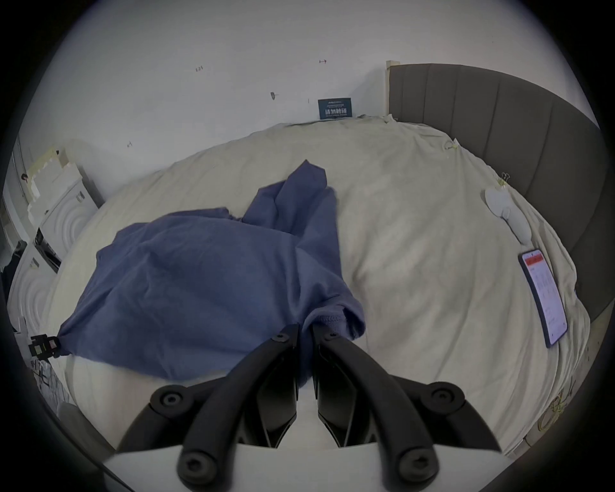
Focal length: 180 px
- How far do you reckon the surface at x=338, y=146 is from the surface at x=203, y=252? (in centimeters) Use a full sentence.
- The actual distance between the surface at x=338, y=146 and the surface at x=203, y=252 is close to 40.1 centimetres.
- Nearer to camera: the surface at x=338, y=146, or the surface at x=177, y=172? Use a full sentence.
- The surface at x=338, y=146 and the surface at x=177, y=172 differ in depth, and the closer of them is the surface at x=338, y=146.
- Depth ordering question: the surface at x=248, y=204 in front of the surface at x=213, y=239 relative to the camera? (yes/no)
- no
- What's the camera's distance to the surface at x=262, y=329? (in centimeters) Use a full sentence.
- From the viewpoint of this photo, the surface at x=262, y=329 is 16.2 centimetres away.
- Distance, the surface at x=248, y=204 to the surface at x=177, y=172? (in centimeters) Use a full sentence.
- The actual distance between the surface at x=248, y=204 and the surface at x=177, y=172 is close to 56.7 centimetres.
